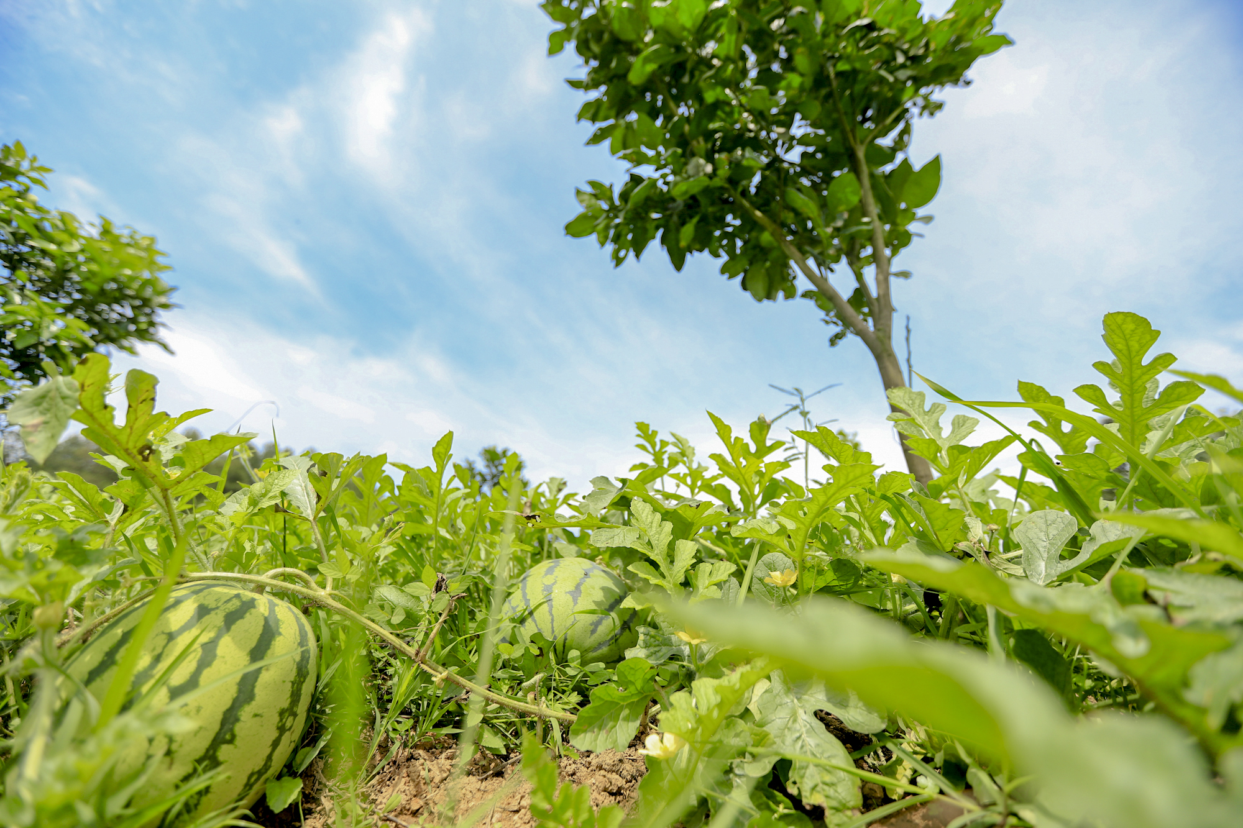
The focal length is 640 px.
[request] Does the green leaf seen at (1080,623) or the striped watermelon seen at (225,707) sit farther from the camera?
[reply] the striped watermelon
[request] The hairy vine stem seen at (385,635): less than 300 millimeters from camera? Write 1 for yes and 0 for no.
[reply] 0
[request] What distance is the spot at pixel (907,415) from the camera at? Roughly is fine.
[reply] 622 millimeters
